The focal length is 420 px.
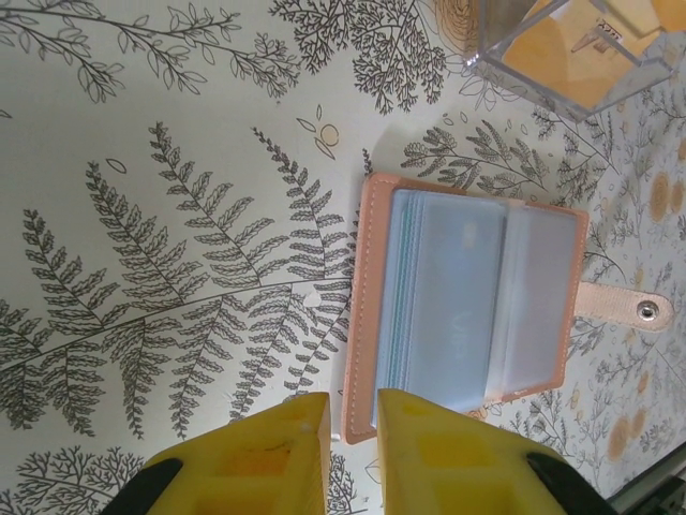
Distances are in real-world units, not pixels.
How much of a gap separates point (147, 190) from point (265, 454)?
78 millimetres

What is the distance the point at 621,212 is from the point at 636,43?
12.8cm

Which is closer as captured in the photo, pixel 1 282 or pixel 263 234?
pixel 1 282

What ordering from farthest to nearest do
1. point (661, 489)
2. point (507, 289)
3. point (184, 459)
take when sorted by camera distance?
point (661, 489), point (507, 289), point (184, 459)

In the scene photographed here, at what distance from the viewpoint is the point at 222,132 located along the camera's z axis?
0.124 metres

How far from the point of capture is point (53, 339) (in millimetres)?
105

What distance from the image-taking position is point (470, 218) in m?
0.173

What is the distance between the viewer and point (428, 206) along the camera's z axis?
158 mm

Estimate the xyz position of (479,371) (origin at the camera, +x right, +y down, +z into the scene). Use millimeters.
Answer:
(61, 52, 192)

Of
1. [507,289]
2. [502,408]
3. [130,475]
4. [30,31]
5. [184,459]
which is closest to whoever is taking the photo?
[184,459]

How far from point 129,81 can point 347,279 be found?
0.094m

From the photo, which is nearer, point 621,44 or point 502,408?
point 621,44

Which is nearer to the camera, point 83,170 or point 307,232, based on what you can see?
point 83,170

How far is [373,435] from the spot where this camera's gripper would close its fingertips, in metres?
0.080

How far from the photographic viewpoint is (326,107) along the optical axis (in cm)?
14.3

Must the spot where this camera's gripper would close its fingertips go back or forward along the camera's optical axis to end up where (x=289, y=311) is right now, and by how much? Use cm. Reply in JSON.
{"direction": "forward", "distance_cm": 5.2}

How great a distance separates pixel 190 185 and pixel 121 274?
31 millimetres

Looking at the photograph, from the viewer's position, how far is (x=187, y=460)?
64 millimetres

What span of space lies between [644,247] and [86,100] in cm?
37.6

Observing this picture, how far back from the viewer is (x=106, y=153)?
0.107m

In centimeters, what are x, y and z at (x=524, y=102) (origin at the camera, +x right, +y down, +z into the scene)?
(9.0, -7.9, 21.0)

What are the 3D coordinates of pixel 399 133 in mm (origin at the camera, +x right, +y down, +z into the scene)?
(21, -49, 164)

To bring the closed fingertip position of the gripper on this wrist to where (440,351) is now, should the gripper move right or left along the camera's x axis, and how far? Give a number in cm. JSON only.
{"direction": "right", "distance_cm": 3.7}

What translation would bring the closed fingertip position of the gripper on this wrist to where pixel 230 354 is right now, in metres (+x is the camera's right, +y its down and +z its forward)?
(-0.039, -0.003, 0.041)

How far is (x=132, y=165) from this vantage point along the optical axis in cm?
11.1

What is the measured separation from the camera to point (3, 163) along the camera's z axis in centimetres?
9.5

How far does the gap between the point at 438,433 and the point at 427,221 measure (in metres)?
0.100
